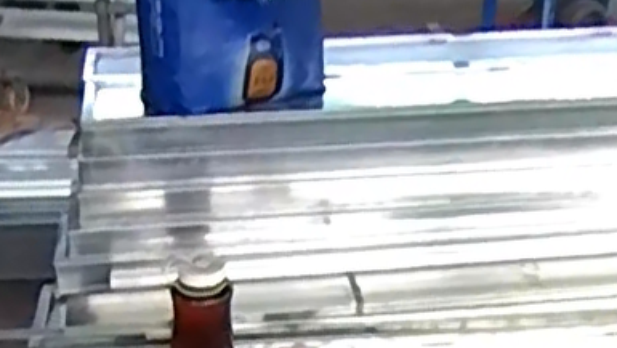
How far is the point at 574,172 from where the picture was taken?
6.022ft

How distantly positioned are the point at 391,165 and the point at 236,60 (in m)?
0.390

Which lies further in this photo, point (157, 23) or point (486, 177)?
point (486, 177)

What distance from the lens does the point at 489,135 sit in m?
1.793

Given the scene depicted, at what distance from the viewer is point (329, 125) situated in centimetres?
174.3

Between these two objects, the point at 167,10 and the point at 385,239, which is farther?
the point at 385,239

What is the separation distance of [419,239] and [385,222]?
0.076 m

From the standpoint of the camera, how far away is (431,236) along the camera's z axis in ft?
5.959

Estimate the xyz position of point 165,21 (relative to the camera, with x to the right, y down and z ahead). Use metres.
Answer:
(-0.229, -0.244, 1.524)

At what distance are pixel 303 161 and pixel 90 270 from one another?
16.81 inches

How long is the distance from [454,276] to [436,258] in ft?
0.479

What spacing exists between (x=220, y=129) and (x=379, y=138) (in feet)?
1.033

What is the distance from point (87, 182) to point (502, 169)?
0.766m

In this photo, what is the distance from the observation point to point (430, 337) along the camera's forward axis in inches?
62.18

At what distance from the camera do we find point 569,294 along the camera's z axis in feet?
5.455

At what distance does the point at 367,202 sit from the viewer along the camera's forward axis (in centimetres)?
177.1

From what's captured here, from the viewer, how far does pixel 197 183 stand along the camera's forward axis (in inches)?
66.58

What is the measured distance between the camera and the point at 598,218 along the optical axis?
1854 mm

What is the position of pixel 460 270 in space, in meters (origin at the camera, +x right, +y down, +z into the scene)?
(0.265, 0.167, 1.690)

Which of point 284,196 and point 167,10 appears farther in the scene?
point 284,196

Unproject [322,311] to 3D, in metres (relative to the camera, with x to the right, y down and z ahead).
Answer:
(0.023, 0.227, 1.589)
